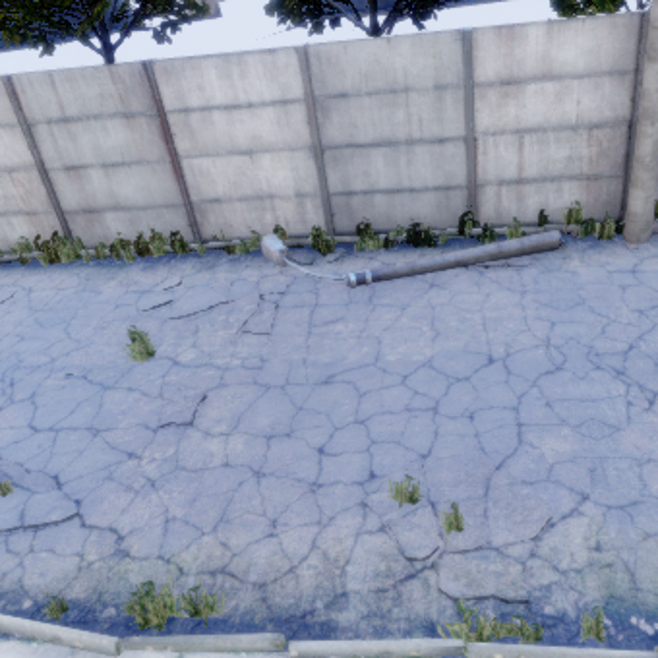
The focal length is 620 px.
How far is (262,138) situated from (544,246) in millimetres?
5963

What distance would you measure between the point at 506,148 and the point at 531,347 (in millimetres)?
4909

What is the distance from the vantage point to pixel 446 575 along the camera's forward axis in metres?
5.63

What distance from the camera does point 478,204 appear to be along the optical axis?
41.0ft

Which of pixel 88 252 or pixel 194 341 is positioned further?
pixel 88 252

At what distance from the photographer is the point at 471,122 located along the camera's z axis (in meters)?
11.7

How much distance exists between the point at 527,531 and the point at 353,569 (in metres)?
1.76

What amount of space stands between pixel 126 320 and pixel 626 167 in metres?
9.69

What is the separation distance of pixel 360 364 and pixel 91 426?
12.4ft

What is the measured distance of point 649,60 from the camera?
9.69 metres

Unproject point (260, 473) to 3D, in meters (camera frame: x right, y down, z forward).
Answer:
(-0.77, 1.71, 7.36)

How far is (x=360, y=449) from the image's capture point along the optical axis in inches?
292

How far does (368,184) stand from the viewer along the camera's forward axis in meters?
12.8

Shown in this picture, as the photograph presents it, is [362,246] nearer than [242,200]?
Yes

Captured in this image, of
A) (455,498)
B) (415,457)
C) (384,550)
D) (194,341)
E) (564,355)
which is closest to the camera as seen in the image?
(384,550)

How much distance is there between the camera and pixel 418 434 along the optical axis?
24.6ft

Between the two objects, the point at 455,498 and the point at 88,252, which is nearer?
the point at 455,498

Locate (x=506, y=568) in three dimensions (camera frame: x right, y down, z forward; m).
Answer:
(1.69, 2.26, 5.63)

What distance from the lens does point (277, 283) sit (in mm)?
11770

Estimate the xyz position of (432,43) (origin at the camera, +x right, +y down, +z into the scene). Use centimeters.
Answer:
(192, -512, 1120)

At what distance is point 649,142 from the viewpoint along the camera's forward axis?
33.4 ft

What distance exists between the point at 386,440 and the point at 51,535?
12.7ft

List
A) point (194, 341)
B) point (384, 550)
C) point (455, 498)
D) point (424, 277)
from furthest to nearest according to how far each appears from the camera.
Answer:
1. point (424, 277)
2. point (194, 341)
3. point (455, 498)
4. point (384, 550)
